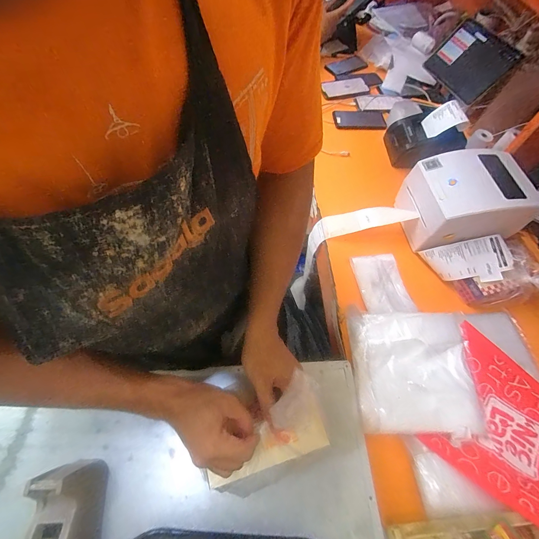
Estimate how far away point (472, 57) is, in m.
0.978
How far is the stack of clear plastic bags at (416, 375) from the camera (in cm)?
52.5
